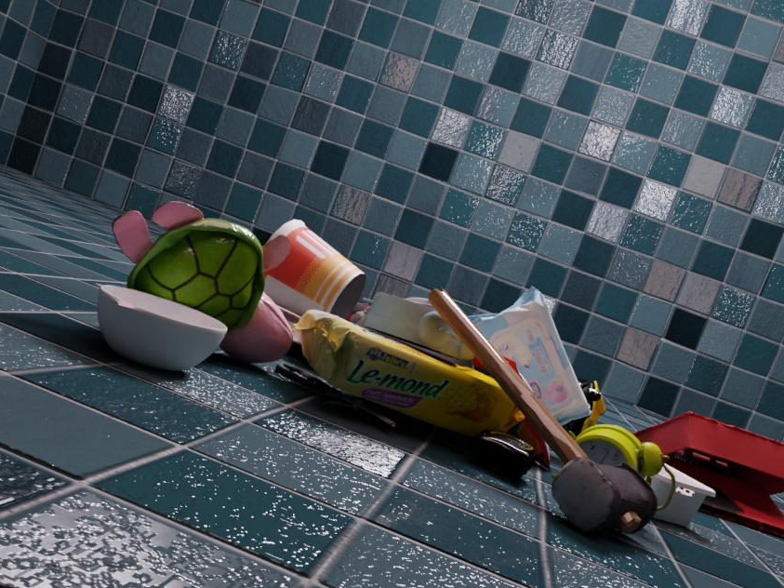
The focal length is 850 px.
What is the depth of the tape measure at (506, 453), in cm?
86.7
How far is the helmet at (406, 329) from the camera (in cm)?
113.5
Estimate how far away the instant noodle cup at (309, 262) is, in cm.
119.5
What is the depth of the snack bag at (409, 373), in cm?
92.5
